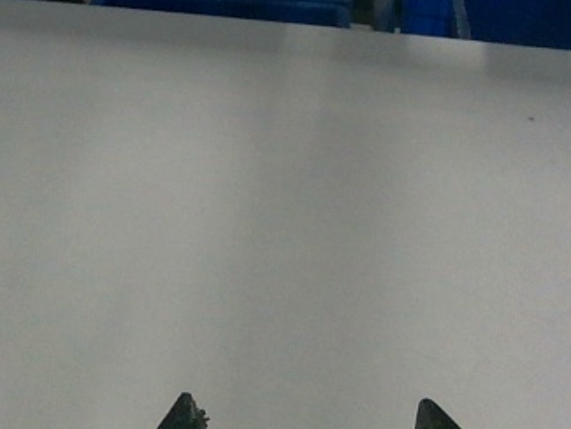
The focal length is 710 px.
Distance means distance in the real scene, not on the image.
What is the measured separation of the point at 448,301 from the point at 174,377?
0.445 feet

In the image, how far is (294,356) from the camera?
316 millimetres

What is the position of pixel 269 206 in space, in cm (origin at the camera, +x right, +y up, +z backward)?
(-0.9, 0.4, -37.3)

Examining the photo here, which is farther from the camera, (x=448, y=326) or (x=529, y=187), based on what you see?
(x=529, y=187)

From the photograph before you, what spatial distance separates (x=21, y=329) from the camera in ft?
1.038

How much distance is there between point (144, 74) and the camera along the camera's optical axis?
17.19 inches

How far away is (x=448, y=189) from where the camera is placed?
38.8 centimetres

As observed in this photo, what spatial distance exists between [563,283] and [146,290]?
0.669 ft

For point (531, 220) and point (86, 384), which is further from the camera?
point (531, 220)

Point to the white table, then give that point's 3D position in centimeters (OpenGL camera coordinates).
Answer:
(192,176), at (-5.1, 2.0, -38.4)

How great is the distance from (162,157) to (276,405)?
0.527 feet

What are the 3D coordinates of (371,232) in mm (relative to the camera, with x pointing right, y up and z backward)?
(44, -10, -365)

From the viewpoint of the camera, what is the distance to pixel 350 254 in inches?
14.02

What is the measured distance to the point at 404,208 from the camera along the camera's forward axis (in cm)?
37.7

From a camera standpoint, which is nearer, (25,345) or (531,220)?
(25,345)

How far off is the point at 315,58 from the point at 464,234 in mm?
156

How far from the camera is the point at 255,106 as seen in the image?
0.422 metres

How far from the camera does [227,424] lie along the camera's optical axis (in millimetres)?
292
